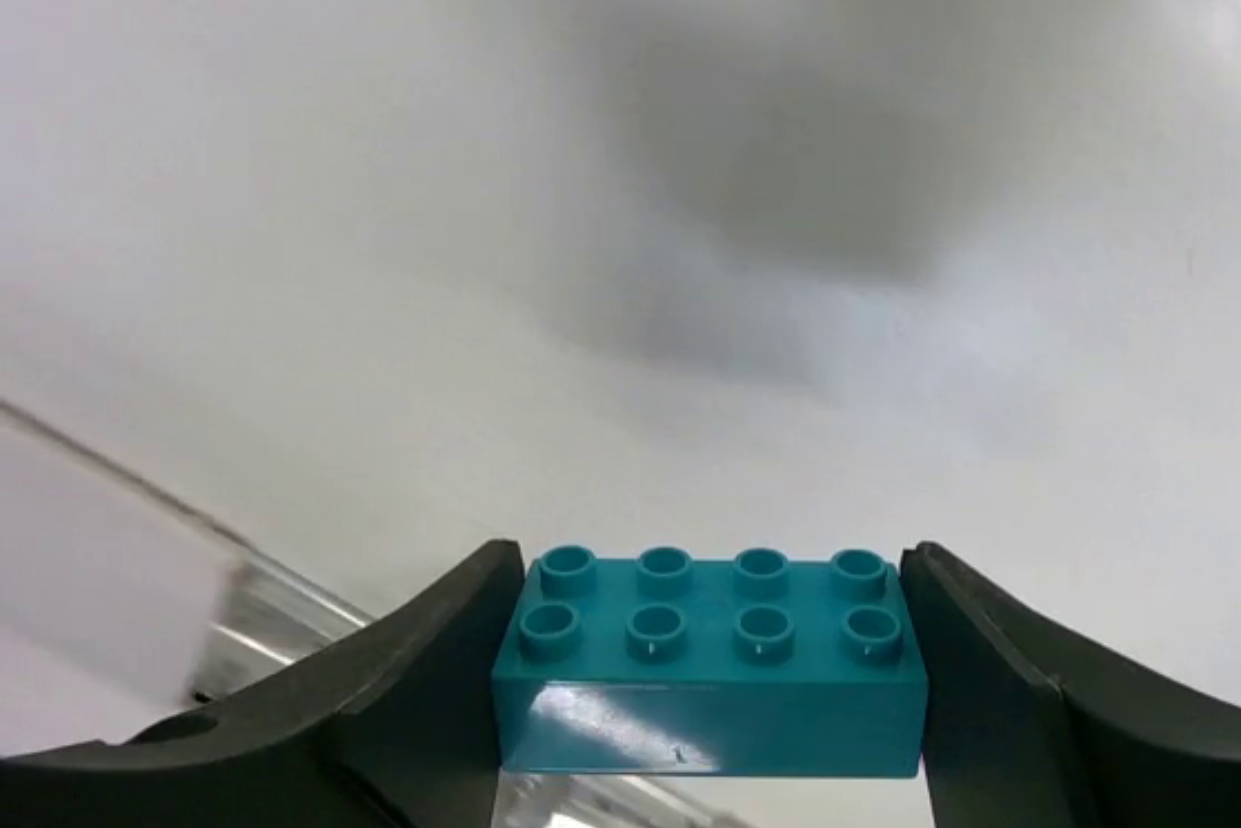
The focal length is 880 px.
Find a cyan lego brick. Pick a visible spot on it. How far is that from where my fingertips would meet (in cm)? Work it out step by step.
Where the fingertips would meet: pixel (711, 563), depth ≈ 14.9 cm
Cyan lego brick: pixel (759, 664), depth ≈ 12.4 cm
Forward = object depth - fingertip depth = 12.4 - 14.9 = -2.5 cm
Right of the fingertips ≈ 0.7 cm
Down from the fingertips ≈ 1.1 cm
Distance = √(forward² + right² + down²) = √((-2.5)² + 0.7² + 1.1²) = 2.8 cm
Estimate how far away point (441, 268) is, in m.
0.21
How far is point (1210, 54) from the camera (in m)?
0.15
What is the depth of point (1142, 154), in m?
0.16
